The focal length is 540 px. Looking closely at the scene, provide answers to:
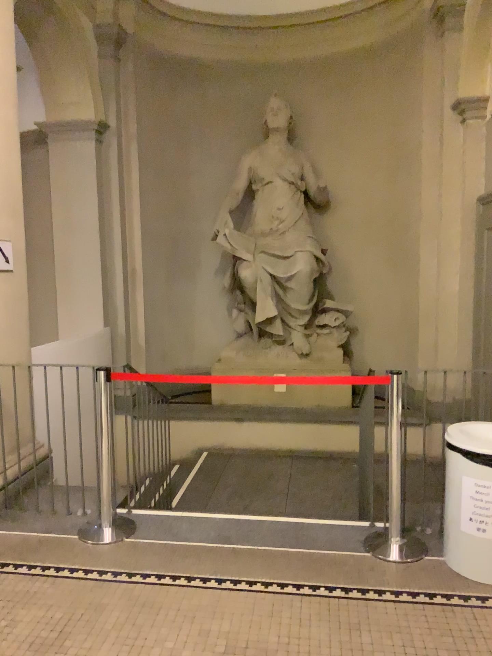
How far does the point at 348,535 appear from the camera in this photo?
10.5 ft

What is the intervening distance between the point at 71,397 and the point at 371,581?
2108 mm

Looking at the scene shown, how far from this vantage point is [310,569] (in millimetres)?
2885

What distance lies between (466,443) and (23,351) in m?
3.09

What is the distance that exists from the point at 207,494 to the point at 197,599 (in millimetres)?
2315

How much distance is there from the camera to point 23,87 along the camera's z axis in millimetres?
4156

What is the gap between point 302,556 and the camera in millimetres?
3010

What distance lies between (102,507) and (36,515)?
468 mm

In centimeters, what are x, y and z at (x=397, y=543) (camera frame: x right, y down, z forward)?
(85, 125, 305)

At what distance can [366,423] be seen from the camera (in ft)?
11.2

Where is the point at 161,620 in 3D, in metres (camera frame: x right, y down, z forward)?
(-0.38, 1.37, 2.49)

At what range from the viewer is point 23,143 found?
409 cm

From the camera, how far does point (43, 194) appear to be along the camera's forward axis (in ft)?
14.5

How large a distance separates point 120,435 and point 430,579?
2.06 meters

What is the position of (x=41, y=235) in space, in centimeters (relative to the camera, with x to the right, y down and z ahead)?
(-164, -68, 437)

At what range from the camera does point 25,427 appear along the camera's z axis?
3947mm

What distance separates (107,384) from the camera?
3.33 metres
